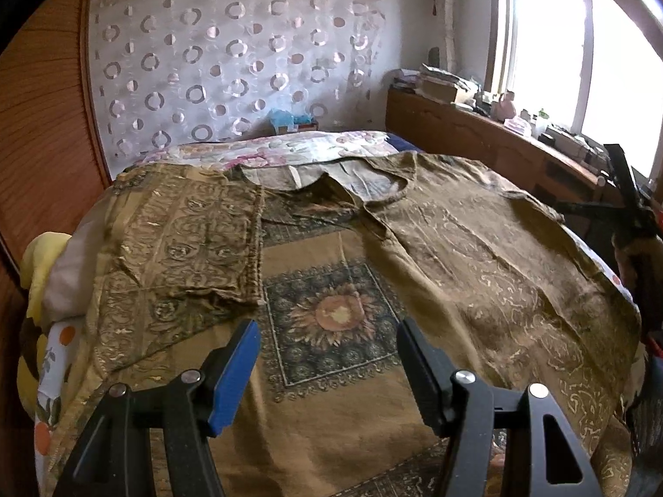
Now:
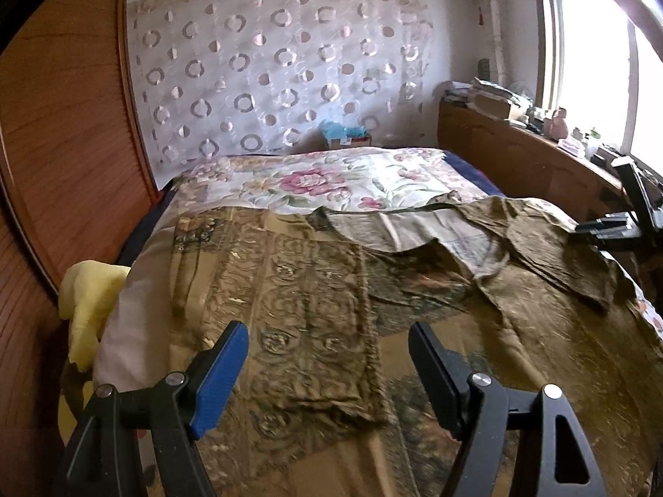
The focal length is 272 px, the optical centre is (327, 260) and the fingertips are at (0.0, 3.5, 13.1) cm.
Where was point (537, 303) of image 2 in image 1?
[435, 227]
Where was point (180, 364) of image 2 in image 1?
[102, 265]
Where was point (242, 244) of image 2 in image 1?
[164, 186]
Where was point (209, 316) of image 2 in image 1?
[129, 231]
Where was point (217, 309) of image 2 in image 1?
[136, 228]
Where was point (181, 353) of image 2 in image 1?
[104, 257]
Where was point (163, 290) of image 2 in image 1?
[100, 223]
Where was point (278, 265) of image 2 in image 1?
[191, 201]
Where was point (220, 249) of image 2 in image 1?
[146, 190]
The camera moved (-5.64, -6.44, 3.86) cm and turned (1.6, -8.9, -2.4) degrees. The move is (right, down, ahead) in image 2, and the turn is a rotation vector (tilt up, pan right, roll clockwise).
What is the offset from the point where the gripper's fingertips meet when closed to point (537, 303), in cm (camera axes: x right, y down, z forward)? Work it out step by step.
Same point in image 1: (435, 227)
Lens distortion: too large to triangulate
Depth ≈ 20.9 cm
Right of the camera ≈ 21.0 cm
Down from the camera ≈ 4.2 cm
From the fingertips = (right, down, depth) - fingertips = (21.0, 4.2, 20.9) - (0.0, 3.5, 13.1) = (21.0, 0.7, 7.8) cm
Between the fingers? no
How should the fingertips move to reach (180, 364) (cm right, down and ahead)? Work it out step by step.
Same point in image 1: (102, 265)
Lens distortion: too large to triangulate
Depth ≈ 14.8 cm
Right of the camera ≈ -9.5 cm
Down from the camera ≈ 6.7 cm
From the fingertips = (right, down, depth) - fingertips = (-9.5, 6.7, 14.8) - (0.0, 3.5, 13.1) = (-9.5, 3.2, 1.7) cm
Between the fingers? no
